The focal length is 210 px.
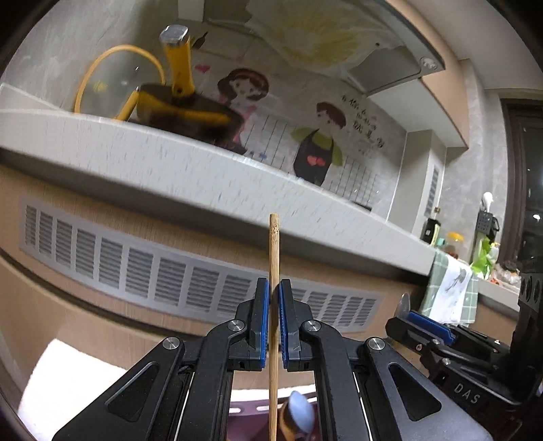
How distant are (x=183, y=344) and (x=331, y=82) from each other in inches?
42.14

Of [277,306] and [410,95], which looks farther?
[410,95]

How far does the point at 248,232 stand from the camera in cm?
22.5

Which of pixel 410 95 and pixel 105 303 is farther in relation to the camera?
pixel 410 95

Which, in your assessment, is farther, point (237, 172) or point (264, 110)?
point (264, 110)

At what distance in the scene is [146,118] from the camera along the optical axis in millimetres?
363

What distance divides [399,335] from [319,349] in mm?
111

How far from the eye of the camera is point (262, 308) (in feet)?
0.297

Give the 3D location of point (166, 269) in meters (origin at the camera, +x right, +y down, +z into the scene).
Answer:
(-0.114, 0.044, 0.203)

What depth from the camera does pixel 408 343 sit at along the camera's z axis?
116 millimetres

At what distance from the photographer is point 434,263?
0.319m

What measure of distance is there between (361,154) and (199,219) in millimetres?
930

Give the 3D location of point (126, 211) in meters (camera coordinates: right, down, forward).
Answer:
(-0.151, -0.019, 0.179)

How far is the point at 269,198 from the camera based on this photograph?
19.8 centimetres

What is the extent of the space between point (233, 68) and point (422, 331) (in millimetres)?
948

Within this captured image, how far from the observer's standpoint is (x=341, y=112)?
2.703 ft

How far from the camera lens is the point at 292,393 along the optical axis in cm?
16.4

